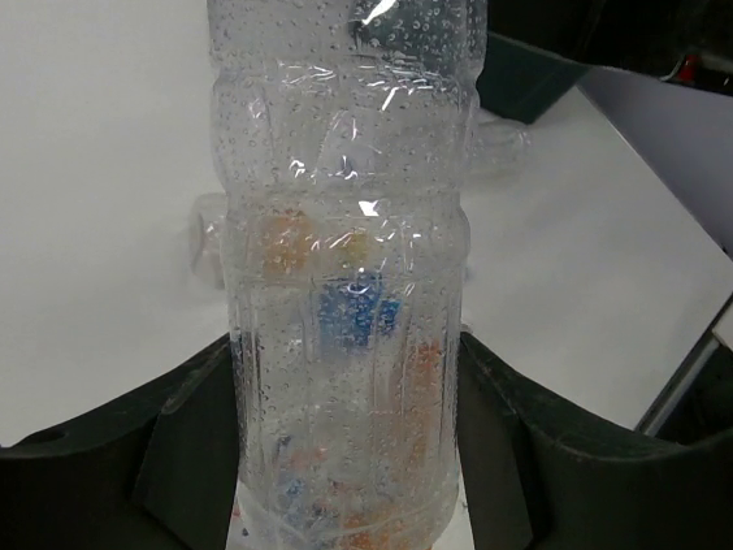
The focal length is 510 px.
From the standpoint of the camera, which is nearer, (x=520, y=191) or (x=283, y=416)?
(x=283, y=416)

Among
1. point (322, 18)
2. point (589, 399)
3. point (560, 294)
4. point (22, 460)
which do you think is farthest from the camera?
point (560, 294)

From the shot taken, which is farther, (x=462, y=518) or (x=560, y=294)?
(x=560, y=294)

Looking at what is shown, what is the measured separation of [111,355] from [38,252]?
0.319ft

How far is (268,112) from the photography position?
109 mm

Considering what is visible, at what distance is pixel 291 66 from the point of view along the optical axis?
0.355 feet

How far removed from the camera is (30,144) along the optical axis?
1.355 feet

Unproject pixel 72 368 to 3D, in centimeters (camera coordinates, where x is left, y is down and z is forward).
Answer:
(20.6, 6.5, 35.4)

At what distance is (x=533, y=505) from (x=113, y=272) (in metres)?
0.388

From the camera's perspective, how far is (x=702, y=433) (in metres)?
0.514

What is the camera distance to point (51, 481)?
55 millimetres

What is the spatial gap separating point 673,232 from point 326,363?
684mm

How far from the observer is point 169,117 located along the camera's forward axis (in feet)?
1.537

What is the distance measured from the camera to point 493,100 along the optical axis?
598mm

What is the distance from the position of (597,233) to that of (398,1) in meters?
0.561

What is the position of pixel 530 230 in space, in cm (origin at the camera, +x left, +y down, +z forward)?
(-18.3, -4.9, 56.5)

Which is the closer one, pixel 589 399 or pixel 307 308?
pixel 307 308

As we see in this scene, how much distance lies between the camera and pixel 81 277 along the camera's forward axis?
38.2 cm

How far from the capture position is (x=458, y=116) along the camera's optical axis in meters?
0.117

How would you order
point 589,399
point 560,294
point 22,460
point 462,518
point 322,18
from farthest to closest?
point 560,294 → point 589,399 → point 462,518 → point 322,18 → point 22,460

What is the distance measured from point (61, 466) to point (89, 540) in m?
0.014

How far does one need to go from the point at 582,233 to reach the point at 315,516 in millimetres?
554

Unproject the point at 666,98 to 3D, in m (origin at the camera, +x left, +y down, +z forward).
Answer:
(-0.409, -0.242, 0.686)
